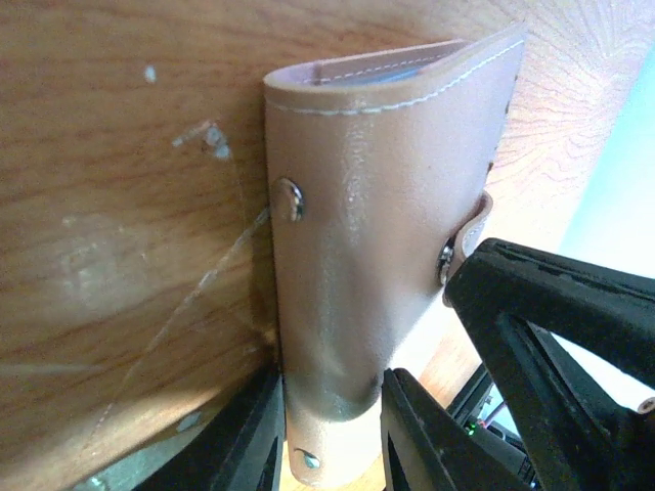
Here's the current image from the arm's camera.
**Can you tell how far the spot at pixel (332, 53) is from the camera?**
~7.0 centimetres

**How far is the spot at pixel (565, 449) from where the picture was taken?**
~8.9 centimetres

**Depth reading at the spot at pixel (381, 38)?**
~7.9 centimetres

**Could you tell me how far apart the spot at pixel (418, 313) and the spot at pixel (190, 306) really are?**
~5.1 centimetres

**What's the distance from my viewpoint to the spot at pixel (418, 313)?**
~9.3 centimetres

